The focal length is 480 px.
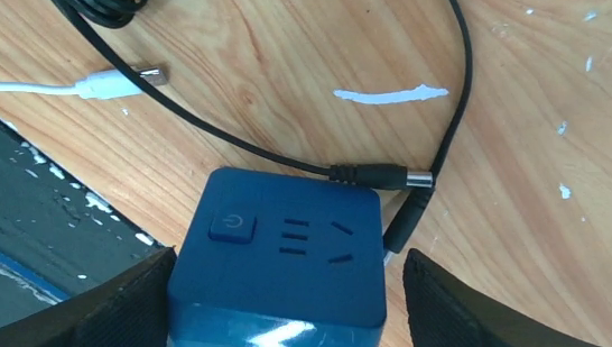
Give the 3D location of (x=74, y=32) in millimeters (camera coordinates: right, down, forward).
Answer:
(-69, -42, 145)

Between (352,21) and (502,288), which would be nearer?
(352,21)

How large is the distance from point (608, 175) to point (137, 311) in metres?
0.152

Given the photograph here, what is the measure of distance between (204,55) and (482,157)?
9.5 cm

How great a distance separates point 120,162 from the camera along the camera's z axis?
0.565 ft

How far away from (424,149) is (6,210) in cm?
16.3

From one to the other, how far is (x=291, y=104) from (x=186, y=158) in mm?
44

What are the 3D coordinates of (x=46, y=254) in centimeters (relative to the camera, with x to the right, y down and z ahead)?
(-11.1, 3.5, 20.5)

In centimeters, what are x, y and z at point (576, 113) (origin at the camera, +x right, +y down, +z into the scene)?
(8.3, -1.8, 14.7)

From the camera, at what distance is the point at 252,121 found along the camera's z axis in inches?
6.23

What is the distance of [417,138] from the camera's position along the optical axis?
0.157 m

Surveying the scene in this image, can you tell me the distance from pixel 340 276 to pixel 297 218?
0.98 inches

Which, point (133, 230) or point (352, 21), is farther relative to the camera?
point (133, 230)

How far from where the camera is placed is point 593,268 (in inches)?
7.28

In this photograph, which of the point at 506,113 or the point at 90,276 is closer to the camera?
the point at 506,113

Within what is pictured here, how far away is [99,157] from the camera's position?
0.565ft

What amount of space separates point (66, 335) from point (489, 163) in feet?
0.435

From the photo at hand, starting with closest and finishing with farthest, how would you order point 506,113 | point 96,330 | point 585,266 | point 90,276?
point 96,330, point 506,113, point 585,266, point 90,276

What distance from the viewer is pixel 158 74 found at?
14.9 cm

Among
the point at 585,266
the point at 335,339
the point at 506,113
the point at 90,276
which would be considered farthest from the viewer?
the point at 90,276

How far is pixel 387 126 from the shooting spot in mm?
155

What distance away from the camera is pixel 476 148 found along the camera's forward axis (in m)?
0.157

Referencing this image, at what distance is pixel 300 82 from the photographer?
148mm
